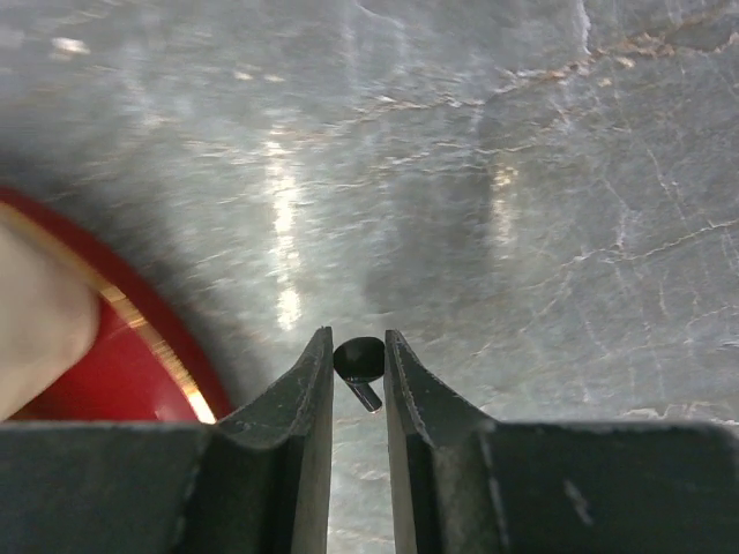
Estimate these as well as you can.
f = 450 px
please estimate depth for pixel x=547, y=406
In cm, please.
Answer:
The depth is 17.6 cm.
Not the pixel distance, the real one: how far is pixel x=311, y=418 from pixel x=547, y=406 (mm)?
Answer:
About 128 mm apart.
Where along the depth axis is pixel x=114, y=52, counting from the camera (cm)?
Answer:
Its depth is about 15.5 cm.
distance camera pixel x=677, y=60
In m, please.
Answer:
Maybe 0.129 m.
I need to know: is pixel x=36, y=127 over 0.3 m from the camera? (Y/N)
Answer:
N
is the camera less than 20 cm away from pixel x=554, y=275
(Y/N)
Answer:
Y
